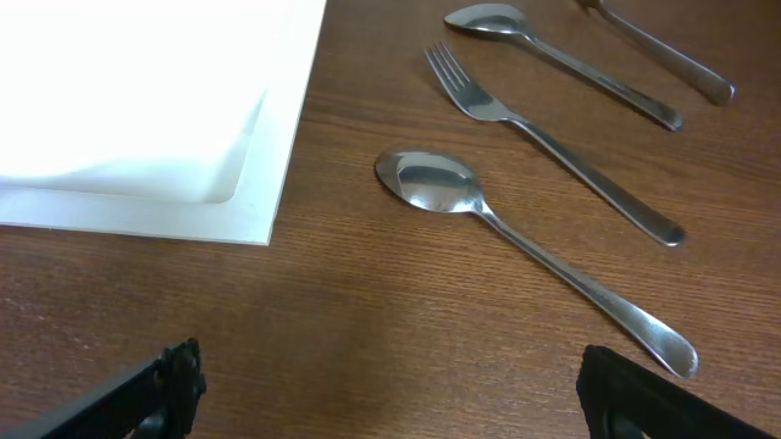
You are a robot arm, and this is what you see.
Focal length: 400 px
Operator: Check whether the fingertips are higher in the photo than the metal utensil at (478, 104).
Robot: No.
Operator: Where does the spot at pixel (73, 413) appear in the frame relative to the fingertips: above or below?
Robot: Below.
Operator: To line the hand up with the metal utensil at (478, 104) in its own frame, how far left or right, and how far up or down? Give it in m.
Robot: 0.061 meters right / 0.030 meters up.
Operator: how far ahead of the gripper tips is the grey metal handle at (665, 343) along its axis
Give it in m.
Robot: 0.081 meters.
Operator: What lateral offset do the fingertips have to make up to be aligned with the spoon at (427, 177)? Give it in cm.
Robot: 2.3 centimeters right.
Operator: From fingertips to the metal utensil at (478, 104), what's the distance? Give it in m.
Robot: 0.217 meters.
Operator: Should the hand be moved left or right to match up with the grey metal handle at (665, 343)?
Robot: Right.
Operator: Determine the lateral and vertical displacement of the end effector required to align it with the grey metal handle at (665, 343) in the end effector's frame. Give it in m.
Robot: 0.138 meters right / 0.066 meters down.
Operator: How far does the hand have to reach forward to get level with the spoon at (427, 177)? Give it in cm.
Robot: 14.8 centimeters.
